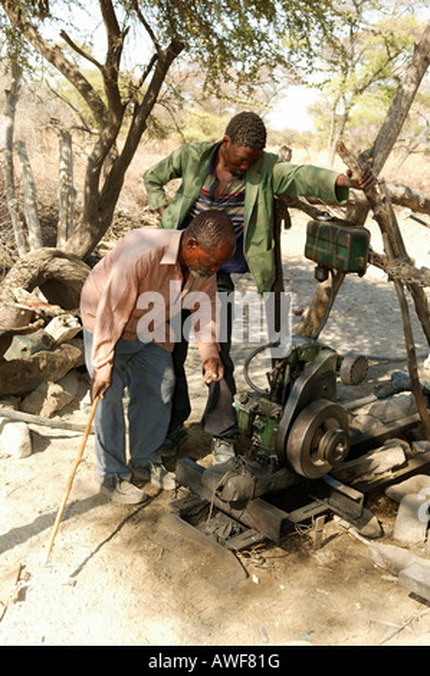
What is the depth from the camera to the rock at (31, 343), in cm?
460.9
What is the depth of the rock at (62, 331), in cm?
492.2
